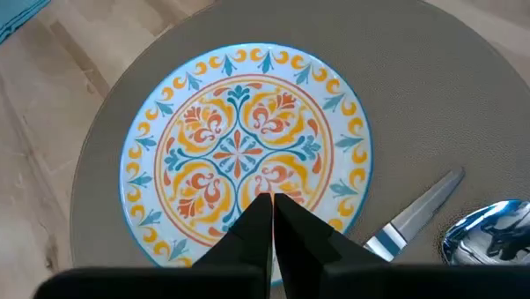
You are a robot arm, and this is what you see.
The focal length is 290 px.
Compared with the jaws, the spoon at (488, 238) is off to the right.
To line the gripper up with the knife at (386, 243), it should move 80 millimeters to the right and 62 millimeters down.
Relative to the camera, the plate at (249, 128) sits at a depth of 237 millimeters.
The spoon at (488, 238) lies at roughly 146 millimeters from the camera.
